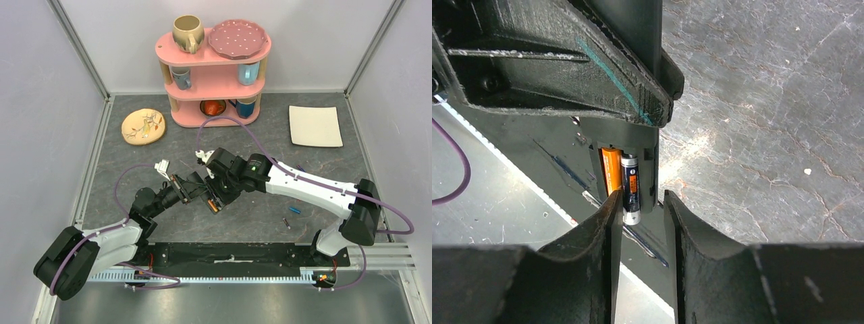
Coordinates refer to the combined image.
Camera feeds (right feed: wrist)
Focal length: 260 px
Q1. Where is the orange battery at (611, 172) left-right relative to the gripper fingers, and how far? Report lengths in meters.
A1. 0.017 m to the left

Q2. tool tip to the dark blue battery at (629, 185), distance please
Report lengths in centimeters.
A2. 1.0 cm

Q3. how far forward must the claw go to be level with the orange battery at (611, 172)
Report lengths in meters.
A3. 0.005 m

